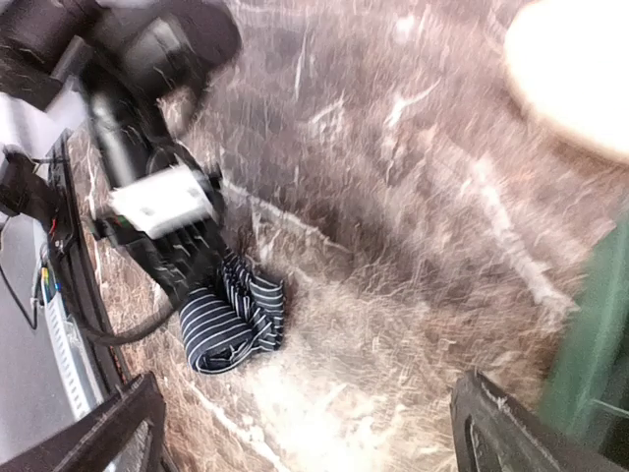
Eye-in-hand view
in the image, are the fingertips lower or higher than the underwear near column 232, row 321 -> lower
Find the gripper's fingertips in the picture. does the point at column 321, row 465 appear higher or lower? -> lower
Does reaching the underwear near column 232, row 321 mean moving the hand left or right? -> left
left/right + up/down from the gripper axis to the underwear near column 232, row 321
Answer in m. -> 0.054 m to the left; 0.070 m down
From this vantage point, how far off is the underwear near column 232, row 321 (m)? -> about 0.236 m
